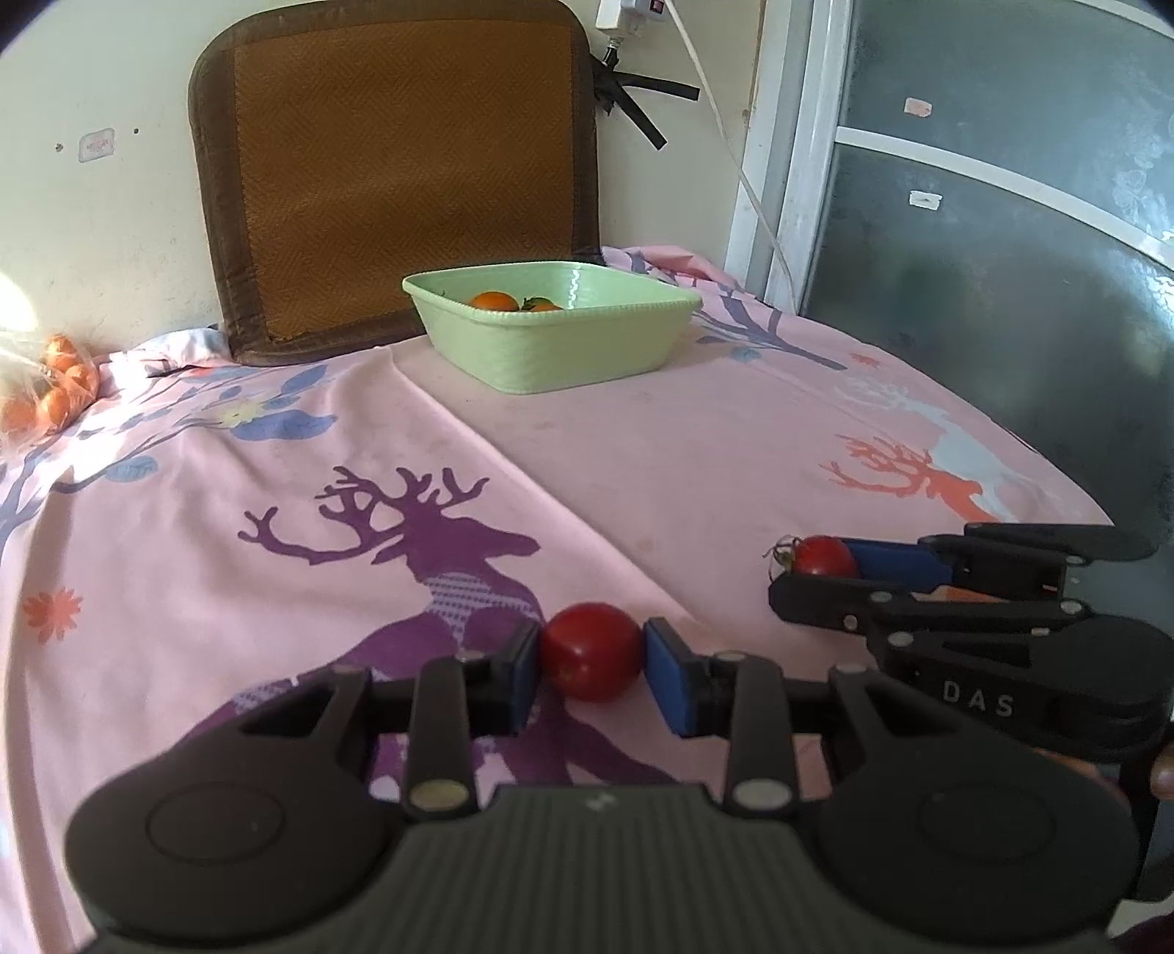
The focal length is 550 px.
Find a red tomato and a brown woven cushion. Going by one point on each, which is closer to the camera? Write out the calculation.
Red tomato: at (593, 647), depth ≈ 13.5 cm
Brown woven cushion: at (373, 144), depth ≈ 35.7 cm
Comparison: 13.5 < 35.7
Closer to the camera: red tomato
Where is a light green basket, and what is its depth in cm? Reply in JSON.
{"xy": [621, 323], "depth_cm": 30.7}
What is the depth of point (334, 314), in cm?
41.2
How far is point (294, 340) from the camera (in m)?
0.365
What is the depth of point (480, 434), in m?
0.266
